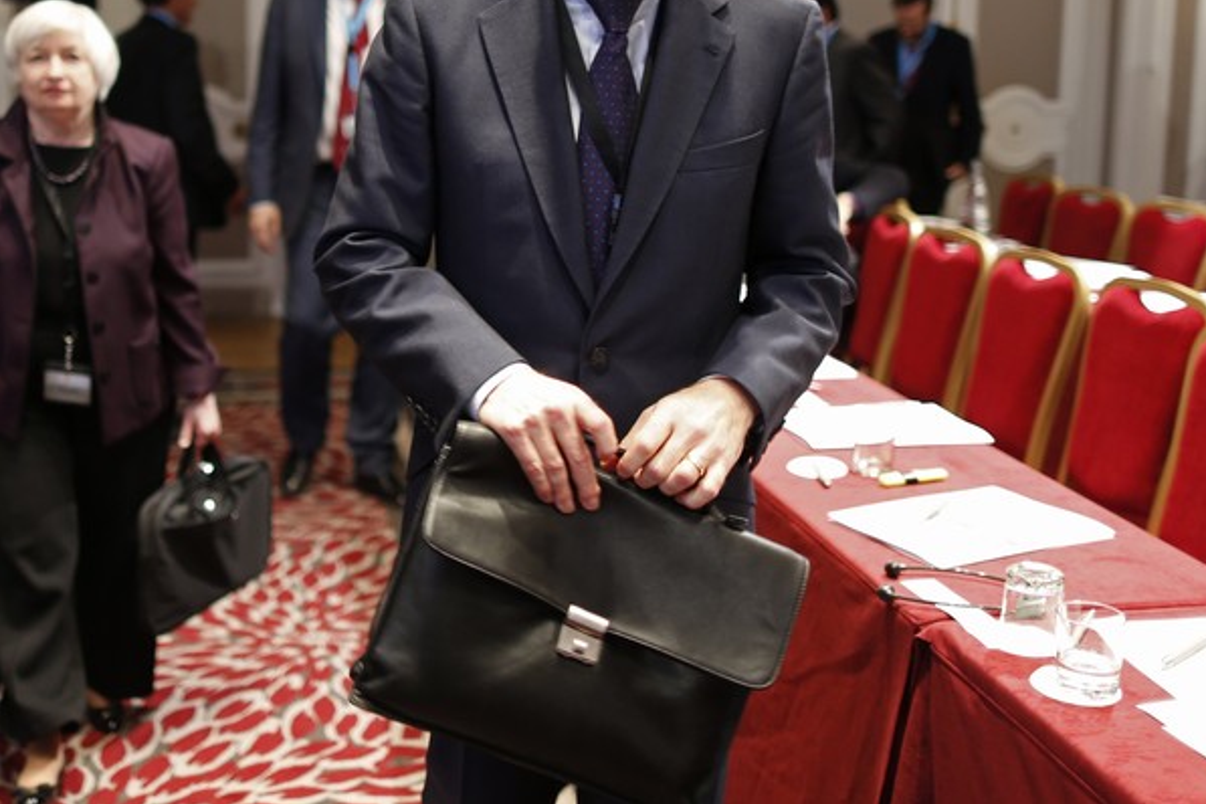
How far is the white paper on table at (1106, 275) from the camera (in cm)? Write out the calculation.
Edge pixels: (1075, 269), (1149, 277)
Real span ~ 22.1 cm
Span in pixels = sqrt((1149 - 1075)**2 + (277 - 269)**2) = 74 px
Focal length ~ 1420 px
Depth = focal length * real span / span in pixels = 1420 * 22.1 / 74 = 424.1 cm
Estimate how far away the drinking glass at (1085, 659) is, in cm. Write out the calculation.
Edge pixels: (1094, 602), (1092, 703)
Real span ~ 10.9 cm
Span in pixels = sqrt((1094 - 1092)**2 + (703 - 602)**2) = 101 px
Depth = focal length * real span / span in pixels = 1420 * 10.9 / 101 = 153.2 cm
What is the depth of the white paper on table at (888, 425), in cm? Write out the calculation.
Edge pixels: (784, 425), (993, 438)
Real span ~ 37.6 cm
Span in pixels = sqrt((993 - 784)**2 + (438 - 425)**2) = 209 px
Depth = focal length * real span / span in pixels = 1420 * 37.6 / 209 = 255.5 cm
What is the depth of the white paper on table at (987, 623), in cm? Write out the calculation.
Edge pixels: (900, 585), (1055, 652)
Real span ~ 19.8 cm
Span in pixels = sqrt((1055 - 900)**2 + (652 - 585)**2) = 169 px
Depth = focal length * real span / span in pixels = 1420 * 19.8 / 169 = 166.4 cm
